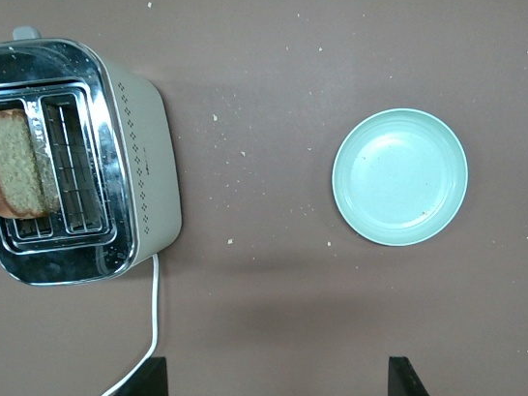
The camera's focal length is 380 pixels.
<question>Approach-axis distance from fingertips to the blue plate located at 399,174, please.
(A) 65.1 centimeters (B) 104.7 centimeters (C) 40.4 centimeters (D) 25.1 centimeters</question>
<answer>(C)</answer>
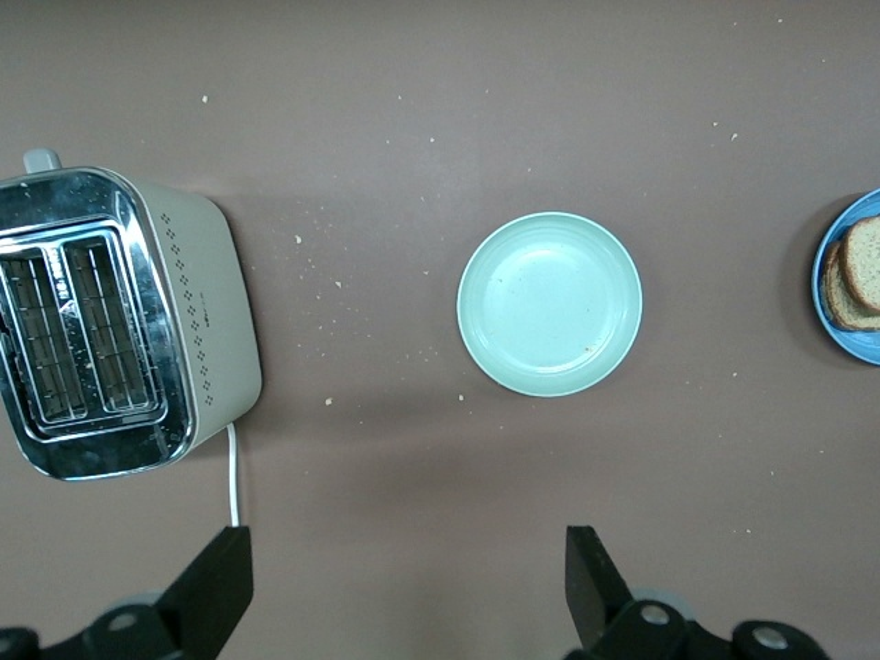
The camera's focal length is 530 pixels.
<question>Approach-axis distance from fingertips to the toaster, please.
(A) 27.9 centimeters (B) 43.9 centimeters</question>
<answer>(A)</answer>
